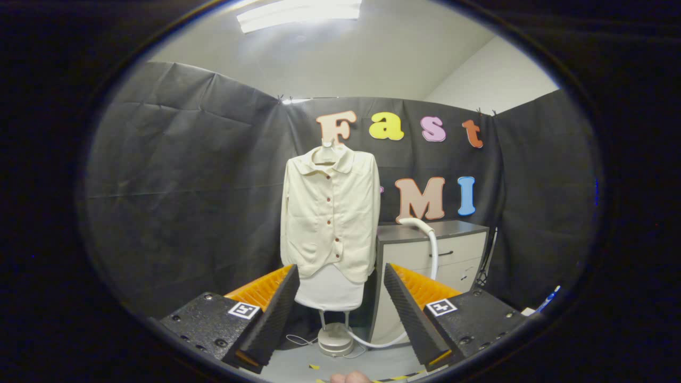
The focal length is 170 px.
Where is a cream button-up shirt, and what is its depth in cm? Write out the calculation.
Position in the image: (332, 193)
Opposite edges: (281, 207), (378, 216)
Span in the image = √((378 − 281)² + (216 − 207)²) = 97 px
Real span ≈ 41.5 cm
Depth = focal length × real span / span in the image = 170 × 41.5 / 97 = 72.7 cm
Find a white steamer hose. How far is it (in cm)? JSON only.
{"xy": [407, 221], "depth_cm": 80.1}
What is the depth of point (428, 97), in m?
2.108
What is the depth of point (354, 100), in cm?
105.9
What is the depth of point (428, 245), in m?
0.608
